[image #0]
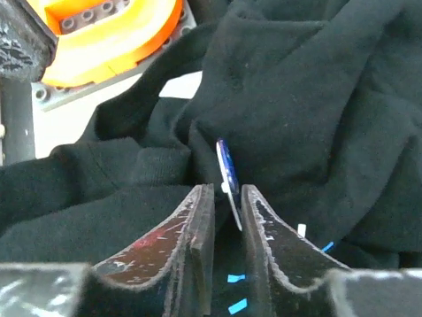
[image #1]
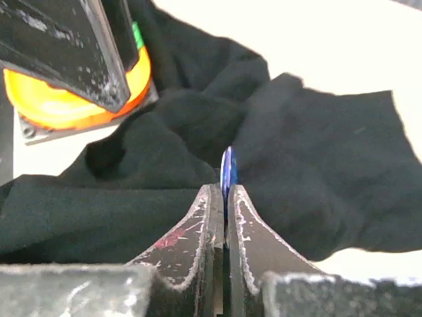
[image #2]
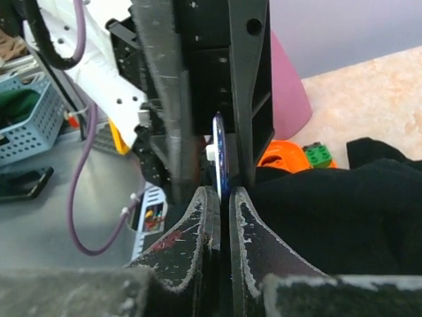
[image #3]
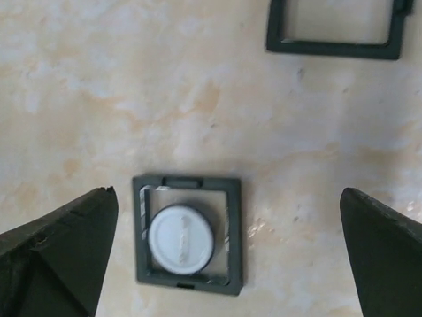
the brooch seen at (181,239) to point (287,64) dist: 12 centimetres
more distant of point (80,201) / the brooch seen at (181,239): the brooch seen at (181,239)
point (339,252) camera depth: 21 centimetres
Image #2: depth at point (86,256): 57 centimetres
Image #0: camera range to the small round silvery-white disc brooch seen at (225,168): 16 centimetres
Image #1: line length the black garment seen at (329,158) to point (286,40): 17 centimetres
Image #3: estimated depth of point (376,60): 19 centimetres
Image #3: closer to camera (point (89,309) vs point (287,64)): point (89,309)
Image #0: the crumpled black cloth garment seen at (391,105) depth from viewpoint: 18 centimetres
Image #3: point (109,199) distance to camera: 14 centimetres
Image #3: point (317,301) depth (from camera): 22 centimetres
